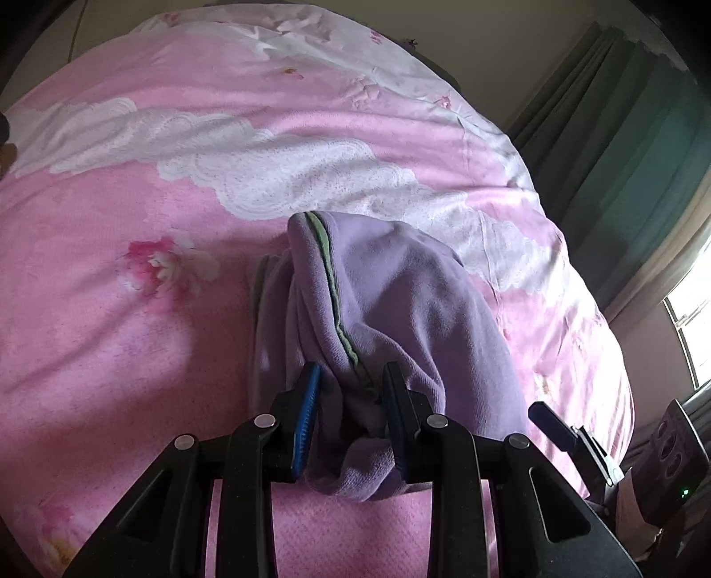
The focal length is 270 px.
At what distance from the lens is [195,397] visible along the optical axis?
120mm

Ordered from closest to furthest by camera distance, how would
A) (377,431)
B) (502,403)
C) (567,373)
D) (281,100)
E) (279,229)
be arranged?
(377,431), (502,403), (279,229), (281,100), (567,373)

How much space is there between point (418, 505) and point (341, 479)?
0.084 meters

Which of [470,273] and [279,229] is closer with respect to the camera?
[279,229]

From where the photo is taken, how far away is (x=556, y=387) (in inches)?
11.76

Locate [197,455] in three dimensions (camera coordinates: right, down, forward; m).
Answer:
(-0.044, 0.044, 0.061)

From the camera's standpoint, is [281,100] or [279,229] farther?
[281,100]

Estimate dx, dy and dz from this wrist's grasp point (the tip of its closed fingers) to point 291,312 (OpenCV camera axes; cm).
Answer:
(-3.0, -2.9, 0.4)

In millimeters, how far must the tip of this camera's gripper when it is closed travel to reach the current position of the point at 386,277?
58

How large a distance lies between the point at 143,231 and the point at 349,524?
22.9cm

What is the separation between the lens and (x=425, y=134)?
39.9 cm

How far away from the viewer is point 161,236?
0.515ft

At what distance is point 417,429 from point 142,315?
15.1 cm

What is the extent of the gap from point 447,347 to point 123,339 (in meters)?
0.178

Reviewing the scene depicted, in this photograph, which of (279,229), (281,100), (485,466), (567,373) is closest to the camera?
(485,466)

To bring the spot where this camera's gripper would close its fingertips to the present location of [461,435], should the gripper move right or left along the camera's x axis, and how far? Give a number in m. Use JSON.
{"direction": "right", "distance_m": 0.033}

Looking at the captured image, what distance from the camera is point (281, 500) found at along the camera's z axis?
0.109m

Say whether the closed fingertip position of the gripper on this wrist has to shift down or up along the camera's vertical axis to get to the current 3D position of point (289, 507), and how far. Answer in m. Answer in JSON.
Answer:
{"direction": "down", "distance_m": 0.070}

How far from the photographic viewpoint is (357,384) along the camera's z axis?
0.368 feet

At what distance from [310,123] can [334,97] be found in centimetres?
12.9

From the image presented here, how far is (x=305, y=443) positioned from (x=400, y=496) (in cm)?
10.2

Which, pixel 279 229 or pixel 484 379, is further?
pixel 279 229

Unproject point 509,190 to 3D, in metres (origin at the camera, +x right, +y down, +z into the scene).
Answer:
(0.324, -0.229, 0.459)

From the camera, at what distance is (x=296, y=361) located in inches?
4.74

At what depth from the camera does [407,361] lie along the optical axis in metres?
0.117

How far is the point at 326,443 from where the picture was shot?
10.5cm

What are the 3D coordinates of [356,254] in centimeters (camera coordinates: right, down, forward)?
(0.3, -2.8, 15.7)
